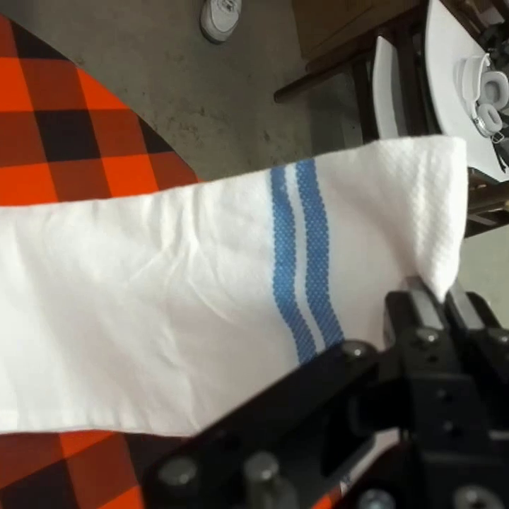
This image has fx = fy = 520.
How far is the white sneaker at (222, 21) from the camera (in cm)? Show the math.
Real size ≈ 10.2 cm
Edge pixels: (201, 21), (237, 21)
Size in pixels = 237 - 201 = 36 px
Depth = focal length · real size / size in pixels = 520 · 10.2 / 36 = 147.3 cm
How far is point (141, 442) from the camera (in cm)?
37.4
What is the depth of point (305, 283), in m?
0.197
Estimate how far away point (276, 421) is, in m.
0.097
